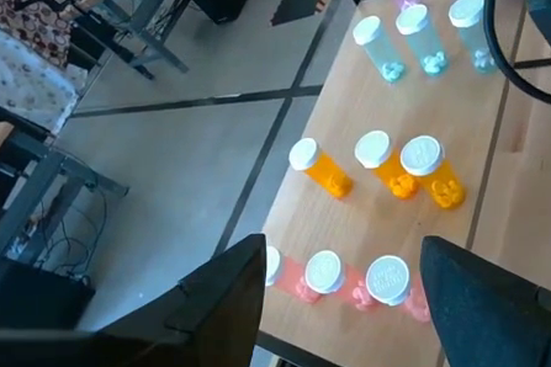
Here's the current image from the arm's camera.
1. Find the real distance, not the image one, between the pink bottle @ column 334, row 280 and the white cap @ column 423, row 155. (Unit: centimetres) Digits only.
9.6
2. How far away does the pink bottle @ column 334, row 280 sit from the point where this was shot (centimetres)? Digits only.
24.5
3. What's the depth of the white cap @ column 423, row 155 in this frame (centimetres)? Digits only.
25.3
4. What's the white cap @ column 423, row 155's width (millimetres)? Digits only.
27
